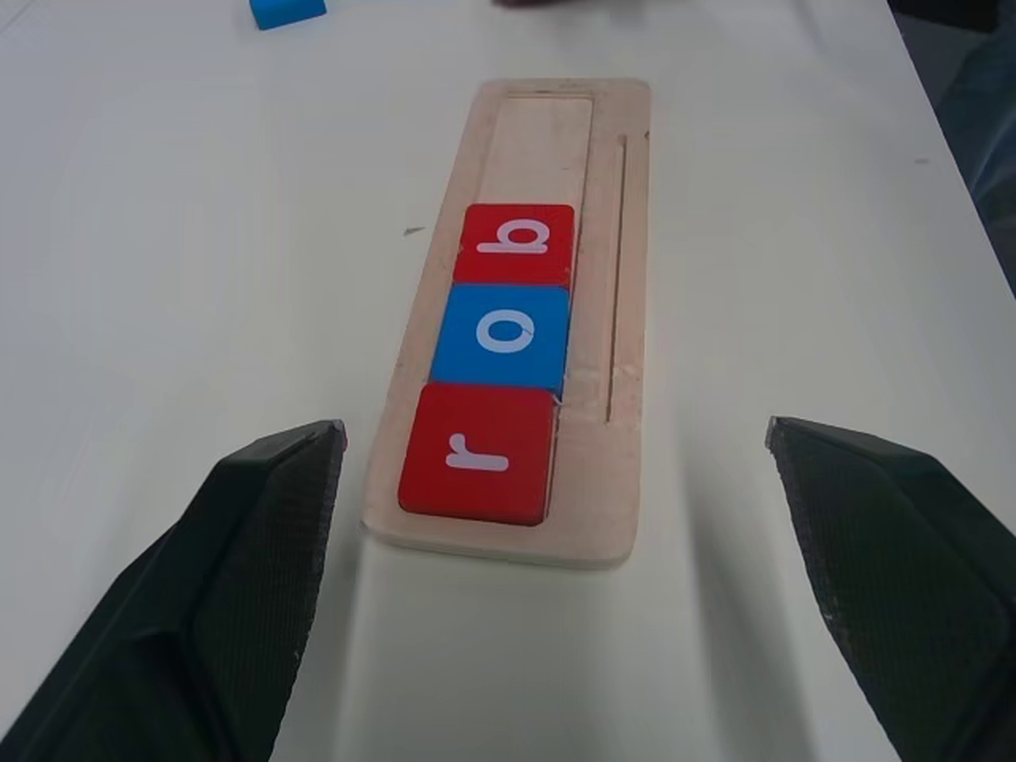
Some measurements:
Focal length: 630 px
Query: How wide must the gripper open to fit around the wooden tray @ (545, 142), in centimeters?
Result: 6.0 cm.
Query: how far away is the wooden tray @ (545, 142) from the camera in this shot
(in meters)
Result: 0.203 m.
